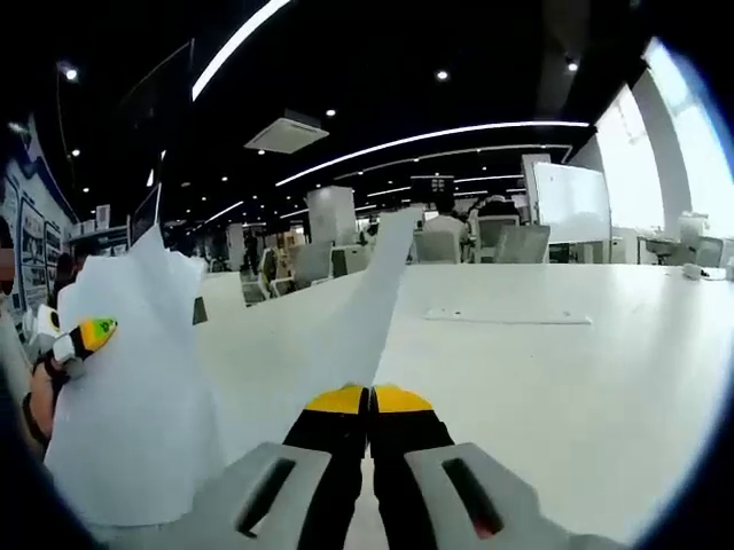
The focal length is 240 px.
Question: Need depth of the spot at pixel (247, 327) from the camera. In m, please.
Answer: Around 0.45 meters.

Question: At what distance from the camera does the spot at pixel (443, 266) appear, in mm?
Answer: Close to 907 millimeters.

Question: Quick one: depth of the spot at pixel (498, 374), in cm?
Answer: The camera is 21 centimeters from the spot at pixel (498, 374).

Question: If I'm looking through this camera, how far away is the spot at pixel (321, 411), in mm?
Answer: Roughly 83 millimeters from the viewpoint.

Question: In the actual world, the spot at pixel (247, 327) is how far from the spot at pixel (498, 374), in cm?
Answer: My estimate is 45 centimeters.

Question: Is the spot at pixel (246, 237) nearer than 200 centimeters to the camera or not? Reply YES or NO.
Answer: NO

